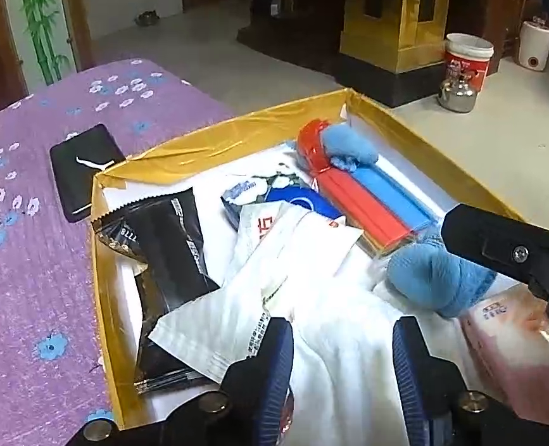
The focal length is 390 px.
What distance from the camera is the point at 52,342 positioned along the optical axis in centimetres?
22.0

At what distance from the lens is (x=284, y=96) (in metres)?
2.13

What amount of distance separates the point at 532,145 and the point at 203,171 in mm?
1977

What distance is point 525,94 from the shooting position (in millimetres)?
2094

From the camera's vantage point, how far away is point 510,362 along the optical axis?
14.4cm

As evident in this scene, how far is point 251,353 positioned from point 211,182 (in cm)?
17.7

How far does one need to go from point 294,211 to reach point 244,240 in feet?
0.10

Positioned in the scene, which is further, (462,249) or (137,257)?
(137,257)

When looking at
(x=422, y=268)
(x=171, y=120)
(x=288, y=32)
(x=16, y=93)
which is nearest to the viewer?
(x=422, y=268)

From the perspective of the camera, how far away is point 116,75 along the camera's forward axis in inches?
22.31

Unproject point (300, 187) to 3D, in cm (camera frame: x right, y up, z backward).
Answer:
(1.7, 2.3, -25.7)

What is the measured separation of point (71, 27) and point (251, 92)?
130.4 cm

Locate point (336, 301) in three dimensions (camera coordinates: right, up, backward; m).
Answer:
(0.027, -0.035, -0.168)

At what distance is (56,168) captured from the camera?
368mm

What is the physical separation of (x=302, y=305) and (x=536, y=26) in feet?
10.28

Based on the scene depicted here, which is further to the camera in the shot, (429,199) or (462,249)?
(429,199)

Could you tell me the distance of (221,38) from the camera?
3.05 m

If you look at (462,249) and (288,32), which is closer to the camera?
(462,249)

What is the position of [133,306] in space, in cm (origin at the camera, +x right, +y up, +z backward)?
(-8.8, -5.0, -22.7)

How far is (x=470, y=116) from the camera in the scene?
1.90m

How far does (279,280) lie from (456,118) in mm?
2050

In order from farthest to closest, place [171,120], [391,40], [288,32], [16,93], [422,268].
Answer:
[288,32], [391,40], [16,93], [171,120], [422,268]

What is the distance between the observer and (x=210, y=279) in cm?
20.9
